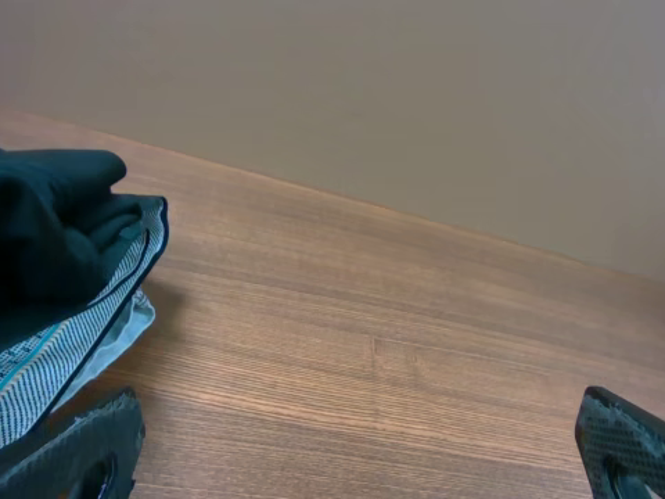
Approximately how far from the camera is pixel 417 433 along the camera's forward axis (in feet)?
1.02

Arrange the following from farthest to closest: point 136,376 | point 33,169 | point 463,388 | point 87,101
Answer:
point 87,101 → point 463,388 → point 136,376 → point 33,169

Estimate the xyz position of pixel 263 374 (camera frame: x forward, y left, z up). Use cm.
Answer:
(32.1, 4.8, -8.8)

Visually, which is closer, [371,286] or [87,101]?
[371,286]

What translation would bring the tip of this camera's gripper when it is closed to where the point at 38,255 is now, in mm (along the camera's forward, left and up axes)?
(102, 129, 31)

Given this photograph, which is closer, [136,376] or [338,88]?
[136,376]

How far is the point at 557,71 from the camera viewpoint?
1.708ft

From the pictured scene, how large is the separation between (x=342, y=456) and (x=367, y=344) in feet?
0.36

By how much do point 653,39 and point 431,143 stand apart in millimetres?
281

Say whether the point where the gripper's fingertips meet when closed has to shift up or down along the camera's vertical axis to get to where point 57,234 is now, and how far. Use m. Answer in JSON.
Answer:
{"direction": "up", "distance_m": 0.040}

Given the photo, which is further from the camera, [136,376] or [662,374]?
[662,374]

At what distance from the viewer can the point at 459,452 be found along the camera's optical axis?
0.31 meters

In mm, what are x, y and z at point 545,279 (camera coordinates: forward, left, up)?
(579, -284, -40)

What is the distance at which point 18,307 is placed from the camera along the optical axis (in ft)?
0.67

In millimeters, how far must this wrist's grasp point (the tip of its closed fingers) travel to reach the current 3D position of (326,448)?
210

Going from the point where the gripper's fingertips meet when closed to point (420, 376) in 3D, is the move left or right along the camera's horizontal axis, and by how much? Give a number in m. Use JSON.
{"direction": "right", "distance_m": 0.066}

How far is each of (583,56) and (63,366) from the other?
0.59 meters

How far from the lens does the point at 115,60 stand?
53.9 cm

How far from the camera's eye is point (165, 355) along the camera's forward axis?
31.3 centimetres

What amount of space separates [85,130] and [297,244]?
317 mm

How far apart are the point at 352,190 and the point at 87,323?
0.43 meters

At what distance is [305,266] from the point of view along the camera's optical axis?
1.484ft

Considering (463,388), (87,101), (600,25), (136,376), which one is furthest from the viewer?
(87,101)

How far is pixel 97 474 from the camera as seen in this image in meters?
0.09

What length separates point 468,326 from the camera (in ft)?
1.45

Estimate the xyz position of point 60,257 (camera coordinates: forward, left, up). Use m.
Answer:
(0.209, 0.121, -0.003)

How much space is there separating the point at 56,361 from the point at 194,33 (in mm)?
428
